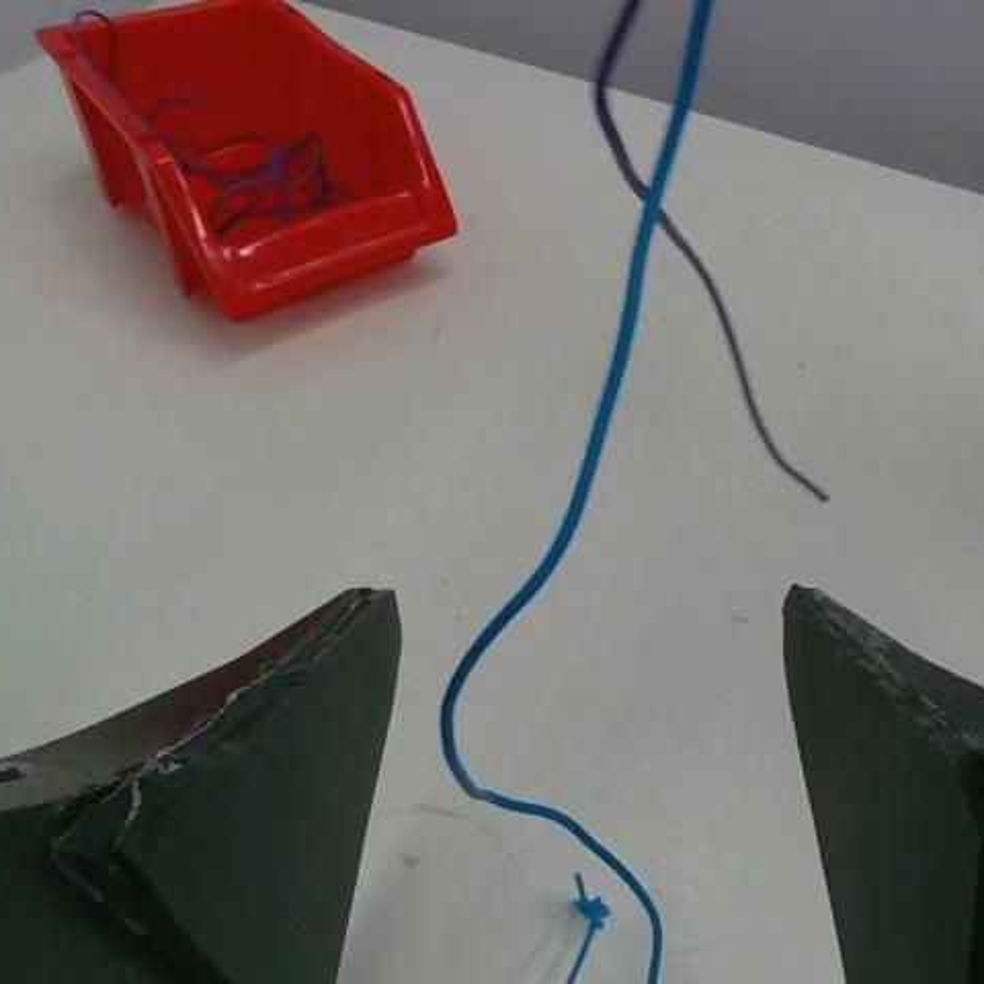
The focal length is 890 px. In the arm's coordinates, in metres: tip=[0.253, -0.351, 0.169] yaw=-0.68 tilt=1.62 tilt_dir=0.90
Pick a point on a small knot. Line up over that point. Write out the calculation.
Small knot: pixel (587, 903)
Where the gripper would land: (541, 910)
Gap right in the picture ≈ 0.013 m
Gap up in the picture ≈ 0.001 m
Picture right, in the arm's axes = (cos(yaw), sin(yaw)) = (cos(-0.68), sin(-0.68)) = (0.778, -0.629)
Picture up, in the arm's axes = (-sin(yaw), cos(yaw)) = (0.629, 0.778)
Move = gap right × picture right + gap up × picture up = 0.013 × (0.778, -0.629) + 0.001 × (0.629, 0.778) = (0.011, -0.007) m
New position = tip + move = (0.253, -0.351) + (0.011, -0.007) = (0.264, -0.358) m
Distance to move = √(0.011² + (-0.007)²) = 0.013 m
Lined up already (within 0.02 m)? 0.013 < 0.02, so yes
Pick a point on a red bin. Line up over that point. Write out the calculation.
Red bin: pixel (201, 72)
Where the gripper would land: (541, 910)
Gap right in the picture ≈ -0.200 m
Gap up in the picture ≈ 0.385 m
Picture right, in the arm's axes = (cos(yaw), sin(yaw)) = (cos(-0.68), sin(-0.68)) = (0.778, -0.629)
Picture up, in the arm's axes = (-sin(yaw), cos(yaw)) = (0.629, 0.778)
Move = gap right × picture right + gap up × picture up = -0.200 × (0.778, -0.629) + 0.385 × (0.629, 0.778) = (0.087, 0.425) m
New position = tip + move = (0.253, -0.351) + (0.087, 0.425) = (0.340, 0.074) m
Distance to move = √(0.087² + 0.425²) = 0.434 m
Lined up already (within 0.02 m)? 0.434 ≥ 0.02, so no
